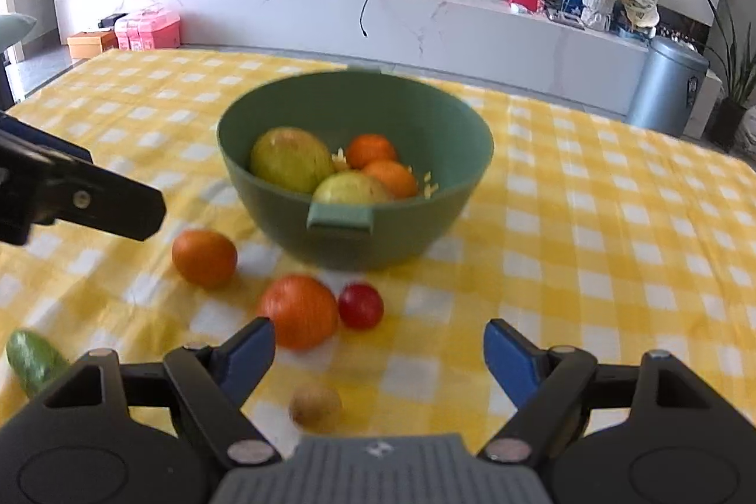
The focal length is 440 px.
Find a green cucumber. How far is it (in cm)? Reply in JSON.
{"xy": [33, 361], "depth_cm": 17.6}
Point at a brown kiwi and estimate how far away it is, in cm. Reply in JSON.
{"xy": [315, 407], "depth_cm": 20.2}
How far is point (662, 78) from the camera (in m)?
1.286
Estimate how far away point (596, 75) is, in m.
1.546
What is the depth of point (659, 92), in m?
1.315
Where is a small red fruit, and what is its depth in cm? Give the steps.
Location: (361, 306)
Opposite edges: (360, 282), (360, 331)
Span in pixels = 331 - 282 = 49 px
Actual span ~ 3.0 cm
Depth = focal length * actual span / span in pixels = 440 * 3.0 / 49 = 26.9 cm
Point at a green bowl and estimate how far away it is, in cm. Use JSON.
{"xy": [445, 120], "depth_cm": 35.8}
